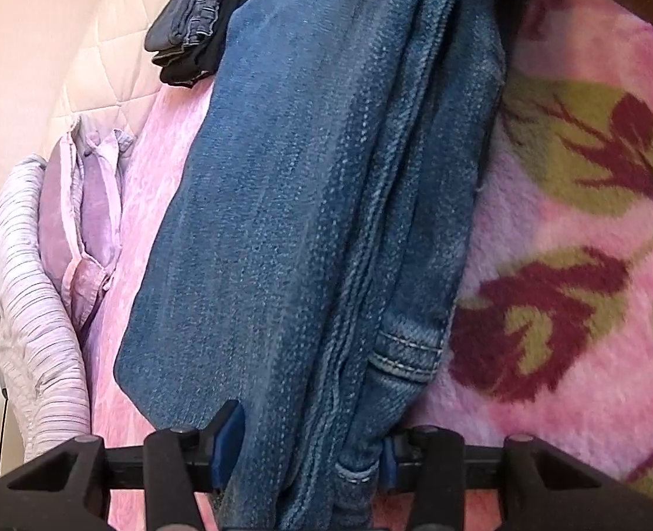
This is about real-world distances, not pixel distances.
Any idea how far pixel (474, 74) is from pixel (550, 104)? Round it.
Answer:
They're about 4 centimeters apart.
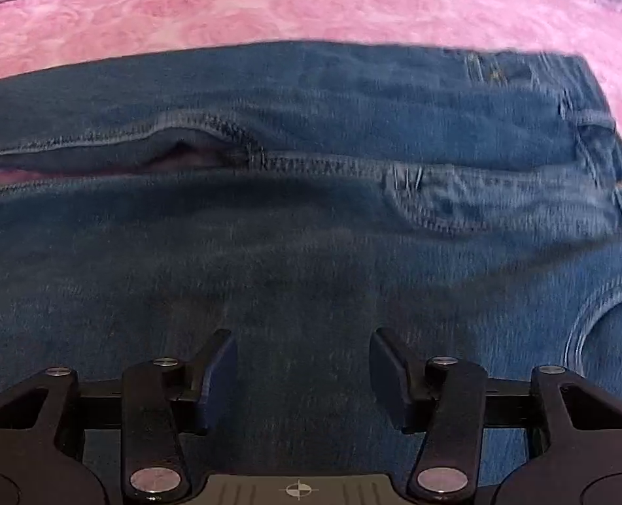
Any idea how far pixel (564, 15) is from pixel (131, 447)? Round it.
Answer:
They're about 74 centimeters apart.
